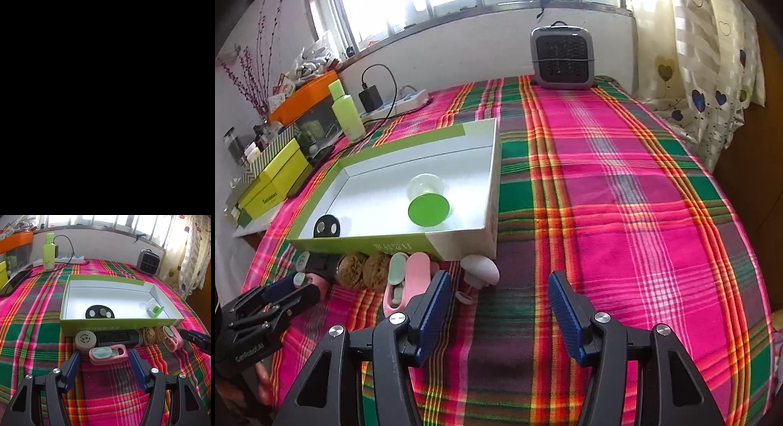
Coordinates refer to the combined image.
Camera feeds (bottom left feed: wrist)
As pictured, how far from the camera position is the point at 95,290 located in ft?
0.770

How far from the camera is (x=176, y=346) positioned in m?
0.139

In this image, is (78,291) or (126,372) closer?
(126,372)

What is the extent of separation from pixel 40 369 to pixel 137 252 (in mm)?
776

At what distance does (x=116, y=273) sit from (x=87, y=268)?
0.111 meters

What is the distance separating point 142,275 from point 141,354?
0.421 meters

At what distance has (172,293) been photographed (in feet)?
1.225

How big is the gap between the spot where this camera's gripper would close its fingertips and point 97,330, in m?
0.030

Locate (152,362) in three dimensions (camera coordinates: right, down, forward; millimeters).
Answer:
(71, 63, 130)

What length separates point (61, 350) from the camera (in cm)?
12.2

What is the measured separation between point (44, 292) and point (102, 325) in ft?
0.584

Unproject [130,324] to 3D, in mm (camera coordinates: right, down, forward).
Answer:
(36, 6, 141)

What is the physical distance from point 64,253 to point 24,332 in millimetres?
572

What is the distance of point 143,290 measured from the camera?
0.274 m

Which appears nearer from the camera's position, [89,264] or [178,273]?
[89,264]

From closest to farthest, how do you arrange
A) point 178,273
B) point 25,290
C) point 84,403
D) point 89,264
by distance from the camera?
point 84,403
point 25,290
point 89,264
point 178,273

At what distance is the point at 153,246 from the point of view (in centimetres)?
53.1

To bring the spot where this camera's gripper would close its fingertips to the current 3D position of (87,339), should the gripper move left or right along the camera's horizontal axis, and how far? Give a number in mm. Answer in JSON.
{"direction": "left", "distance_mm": 22}

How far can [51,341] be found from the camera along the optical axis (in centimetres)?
12.7

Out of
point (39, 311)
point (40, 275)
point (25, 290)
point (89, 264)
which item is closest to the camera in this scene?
point (39, 311)

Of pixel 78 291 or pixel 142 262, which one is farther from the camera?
pixel 142 262

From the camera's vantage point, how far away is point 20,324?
0.432 feet

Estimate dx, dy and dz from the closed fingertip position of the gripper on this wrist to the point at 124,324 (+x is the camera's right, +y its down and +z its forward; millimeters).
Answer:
(27, -35, 10)

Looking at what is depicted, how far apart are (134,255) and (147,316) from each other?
23.40 inches

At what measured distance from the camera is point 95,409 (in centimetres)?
7.8

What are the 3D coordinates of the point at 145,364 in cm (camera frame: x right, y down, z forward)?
(3.8, 4.1, 8.2)

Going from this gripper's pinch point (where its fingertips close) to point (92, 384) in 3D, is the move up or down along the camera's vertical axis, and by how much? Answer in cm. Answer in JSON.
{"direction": "down", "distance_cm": 3.4}
